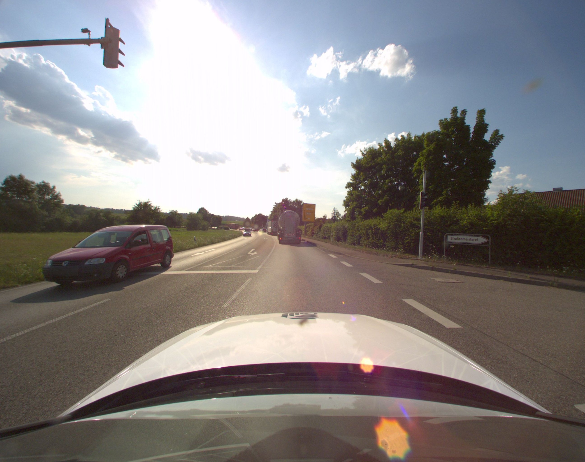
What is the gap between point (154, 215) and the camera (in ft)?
214

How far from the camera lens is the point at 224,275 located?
302 inches

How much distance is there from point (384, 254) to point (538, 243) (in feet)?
19.8

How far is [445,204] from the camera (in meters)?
13.8

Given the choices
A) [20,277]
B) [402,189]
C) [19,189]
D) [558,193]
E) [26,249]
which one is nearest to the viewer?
[20,277]

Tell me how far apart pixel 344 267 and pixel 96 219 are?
60209mm

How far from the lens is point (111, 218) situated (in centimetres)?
5214

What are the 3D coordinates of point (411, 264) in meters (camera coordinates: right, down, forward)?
(4.95, 1.50, 9.42)

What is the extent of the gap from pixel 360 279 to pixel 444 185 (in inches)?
463

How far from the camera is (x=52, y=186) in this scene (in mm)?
43942

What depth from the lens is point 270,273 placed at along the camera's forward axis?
7.88 m

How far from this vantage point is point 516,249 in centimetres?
919

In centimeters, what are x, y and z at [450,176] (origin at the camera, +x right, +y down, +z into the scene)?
(996, -337, 1418)

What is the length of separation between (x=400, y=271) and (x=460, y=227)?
15.6 feet

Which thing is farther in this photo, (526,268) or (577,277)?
(526,268)

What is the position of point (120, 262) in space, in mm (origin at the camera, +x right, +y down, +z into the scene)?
(-5568, 1023, 6930)

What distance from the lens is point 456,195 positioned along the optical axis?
524 inches

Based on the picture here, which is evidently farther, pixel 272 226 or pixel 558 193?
pixel 272 226

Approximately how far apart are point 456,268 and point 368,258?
13.2ft

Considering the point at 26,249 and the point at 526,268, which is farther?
the point at 26,249

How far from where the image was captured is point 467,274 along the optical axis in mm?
7929

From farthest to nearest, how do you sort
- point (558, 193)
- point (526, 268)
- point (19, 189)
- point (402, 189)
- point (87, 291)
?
point (19, 189) > point (558, 193) > point (402, 189) > point (526, 268) > point (87, 291)

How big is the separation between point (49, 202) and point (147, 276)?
177 ft
